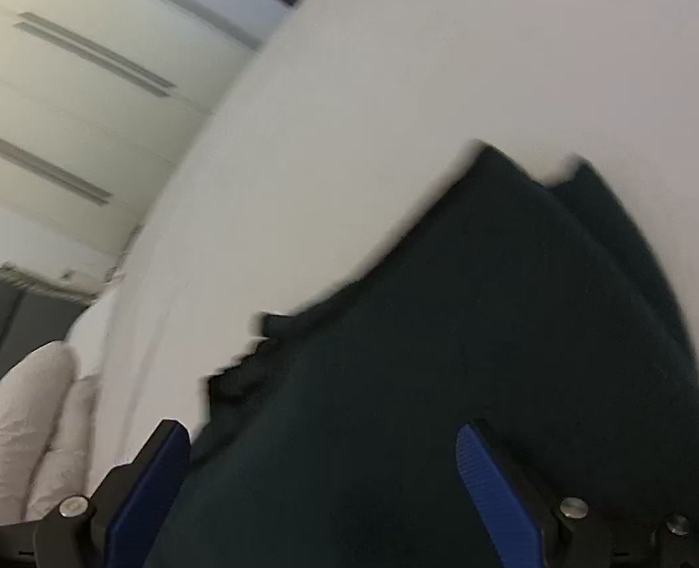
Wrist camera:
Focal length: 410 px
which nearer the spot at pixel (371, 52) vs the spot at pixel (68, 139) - The spot at pixel (371, 52).
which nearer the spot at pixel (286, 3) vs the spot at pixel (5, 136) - The spot at pixel (5, 136).
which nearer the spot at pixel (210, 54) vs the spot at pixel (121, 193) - The spot at pixel (210, 54).
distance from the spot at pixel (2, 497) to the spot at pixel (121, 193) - 2.06 m.
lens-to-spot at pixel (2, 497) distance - 0.52 m.
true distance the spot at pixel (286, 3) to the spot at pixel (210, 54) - 0.83 m.
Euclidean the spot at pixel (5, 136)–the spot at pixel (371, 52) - 2.43 m.
